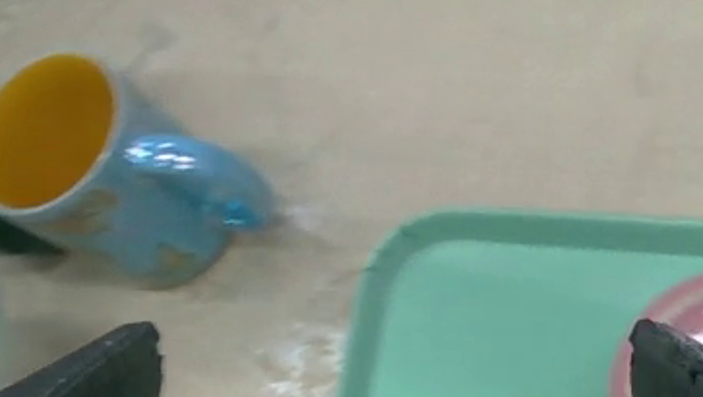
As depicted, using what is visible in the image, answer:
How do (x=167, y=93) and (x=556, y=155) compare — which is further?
(x=167, y=93)

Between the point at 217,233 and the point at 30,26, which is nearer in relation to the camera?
the point at 217,233

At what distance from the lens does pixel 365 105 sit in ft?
1.56

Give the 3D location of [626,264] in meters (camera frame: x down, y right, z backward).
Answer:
(0.031, 0.129, -0.385)

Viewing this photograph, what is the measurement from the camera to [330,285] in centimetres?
43.8

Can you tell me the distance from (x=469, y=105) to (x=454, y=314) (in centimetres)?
11.6

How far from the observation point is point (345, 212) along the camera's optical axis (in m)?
0.45

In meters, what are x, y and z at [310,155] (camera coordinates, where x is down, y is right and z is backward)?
(-0.023, -0.022, -0.474)

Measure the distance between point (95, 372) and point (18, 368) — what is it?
1.344 feet

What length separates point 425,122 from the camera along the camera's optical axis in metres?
0.46

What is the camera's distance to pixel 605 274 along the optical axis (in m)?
0.39

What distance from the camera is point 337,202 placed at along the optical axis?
1.497 feet

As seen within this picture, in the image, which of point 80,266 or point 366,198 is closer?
point 366,198

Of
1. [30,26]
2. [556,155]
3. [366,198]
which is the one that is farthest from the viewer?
[30,26]

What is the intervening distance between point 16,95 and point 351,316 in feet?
0.63

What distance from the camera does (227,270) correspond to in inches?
18.26

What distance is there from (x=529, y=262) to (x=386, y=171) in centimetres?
9.6

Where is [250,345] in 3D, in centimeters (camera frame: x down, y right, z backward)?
(7.7, -5.2, -44.1)

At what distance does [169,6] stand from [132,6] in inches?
1.14

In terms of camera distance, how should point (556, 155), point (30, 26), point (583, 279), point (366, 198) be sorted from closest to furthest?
point (583, 279)
point (556, 155)
point (366, 198)
point (30, 26)

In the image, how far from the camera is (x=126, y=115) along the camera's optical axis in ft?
1.24

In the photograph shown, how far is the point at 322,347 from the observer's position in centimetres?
42.6

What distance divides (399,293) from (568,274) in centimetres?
8.4
